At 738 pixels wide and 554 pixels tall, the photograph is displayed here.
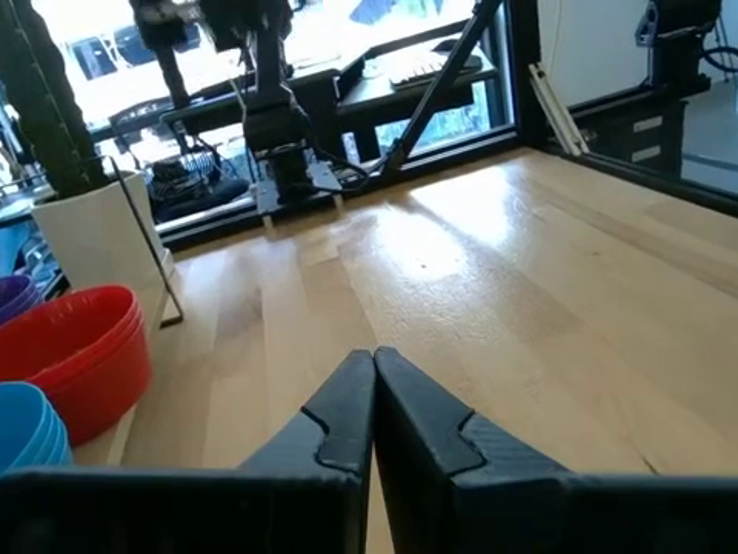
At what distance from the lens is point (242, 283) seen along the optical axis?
57.8 centimetres

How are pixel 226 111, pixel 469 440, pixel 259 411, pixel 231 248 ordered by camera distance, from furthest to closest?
pixel 226 111 → pixel 231 248 → pixel 259 411 → pixel 469 440

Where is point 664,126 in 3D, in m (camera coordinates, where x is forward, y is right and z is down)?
(0.818, 0.462, -0.235)

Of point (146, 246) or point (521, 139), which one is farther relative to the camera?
point (521, 139)

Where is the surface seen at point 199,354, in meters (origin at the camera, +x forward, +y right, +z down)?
(0.454, -0.160, 0.073)

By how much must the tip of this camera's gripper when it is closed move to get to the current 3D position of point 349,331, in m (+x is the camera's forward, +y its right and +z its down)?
(0.325, -0.018, 0.028)

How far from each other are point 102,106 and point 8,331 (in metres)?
3.343

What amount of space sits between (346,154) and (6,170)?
6.529 ft

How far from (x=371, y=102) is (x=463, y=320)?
83.9 cm

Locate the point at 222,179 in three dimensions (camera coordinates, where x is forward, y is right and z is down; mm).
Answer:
(2762, -834, -552)

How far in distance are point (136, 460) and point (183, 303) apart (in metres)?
0.249

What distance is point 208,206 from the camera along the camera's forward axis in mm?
2644

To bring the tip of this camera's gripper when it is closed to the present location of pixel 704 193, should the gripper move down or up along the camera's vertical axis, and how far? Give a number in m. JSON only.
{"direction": "up", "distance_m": 0.102}

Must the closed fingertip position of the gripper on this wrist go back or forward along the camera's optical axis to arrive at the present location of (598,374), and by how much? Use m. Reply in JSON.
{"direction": "forward", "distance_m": 0.216}

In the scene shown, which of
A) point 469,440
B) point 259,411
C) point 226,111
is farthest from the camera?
point 226,111

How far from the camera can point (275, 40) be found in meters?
0.652

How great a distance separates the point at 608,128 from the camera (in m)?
0.804

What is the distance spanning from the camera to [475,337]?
15.25 inches

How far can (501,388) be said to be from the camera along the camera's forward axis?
0.333m

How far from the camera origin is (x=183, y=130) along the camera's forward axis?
122.0cm

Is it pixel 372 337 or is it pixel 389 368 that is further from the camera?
pixel 372 337

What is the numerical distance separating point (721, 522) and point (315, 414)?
0.156ft

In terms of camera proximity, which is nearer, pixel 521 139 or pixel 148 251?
pixel 148 251

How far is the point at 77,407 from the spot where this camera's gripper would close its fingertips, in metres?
0.251

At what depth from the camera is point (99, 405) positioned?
0.957 feet

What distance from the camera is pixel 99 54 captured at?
298.2 centimetres

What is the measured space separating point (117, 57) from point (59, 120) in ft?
9.984
